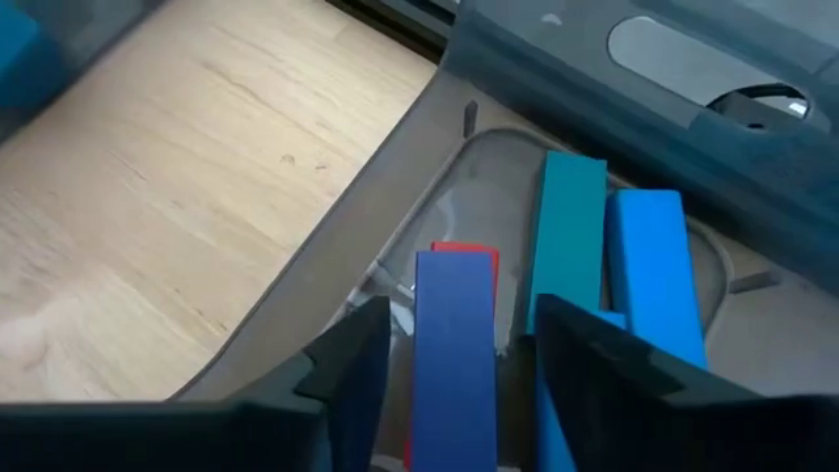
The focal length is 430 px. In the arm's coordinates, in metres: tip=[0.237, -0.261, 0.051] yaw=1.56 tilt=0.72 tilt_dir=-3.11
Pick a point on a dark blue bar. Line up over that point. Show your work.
Dark blue bar: pixel (455, 354)
Where the gripper would land: (459, 319)
Gap right in the image: about -0.001 m
Gap up in the image: about -0.010 m
Image right, in the arm's axes = (cos(yaw), sin(yaw)) = (cos(1.56), sin(1.56)) = (0.011, 1.000)
Image up, in the arm's axes = (-sin(yaw), cos(yaw)) = (-1.000, 0.011)
Move = gap right * image right + gap up * image up = -0.001 * (0.011, 1.000) + (-0.010) * (-1.000, 0.011) = (0.010, -0.001) m
Goal = tip + move = (0.237, -0.261) + (0.010, -0.001) = (0.247, -0.262) m
Distance to move = sqrt(0.010^2 + (-0.001)^2) = 0.010 m
Lined up before moving (within 0.02 m)? 0.010 < 0.02, so yes
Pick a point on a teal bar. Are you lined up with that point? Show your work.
Teal bar: pixel (566, 236)
Where the gripper would land: (459, 319)
Gap right in the image: about 0.041 m
Gap up in the image: about 0.033 m
Image right, in the arm's axes = (cos(yaw), sin(yaw)) = (cos(1.56), sin(1.56)) = (0.011, 1.000)
Image up, in the arm's axes = (-sin(yaw), cos(yaw)) = (-1.000, 0.011)
Move = gap right * image right + gap up * image up = 0.041 * (0.011, 1.000) + 0.033 * (-1.000, 0.011) = (-0.033, 0.041) m
Goal = tip + move = (0.237, -0.261) + (-0.033, 0.041) = (0.204, -0.220) m
Distance to move = sqrt((-0.033)^2 + 0.041^2) = 0.053 m
Lined up (within 0.02 m)? 0.053 >= 0.02, so no
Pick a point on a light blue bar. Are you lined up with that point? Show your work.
Light blue bar: pixel (645, 268)
Where the gripper would land: (459, 319)
Gap right in the image: about 0.068 m
Gap up in the image: about 0.022 m
Image right, in the arm's axes = (cos(yaw), sin(yaw)) = (cos(1.56), sin(1.56)) = (0.011, 1.000)
Image up, in the arm's axes = (-sin(yaw), cos(yaw)) = (-1.000, 0.011)
Move = gap right * image right + gap up * image up = 0.068 * (0.011, 1.000) + 0.022 * (-1.000, 0.011) = (-0.021, 0.068) m
Goal = tip + move = (0.237, -0.261) + (-0.021, 0.068) = (0.216, -0.193) m
Distance to move = sqrt((-0.021)^2 + 0.068^2) = 0.071 m
Lined up (within 0.02 m)? 0.071 >= 0.02, so no
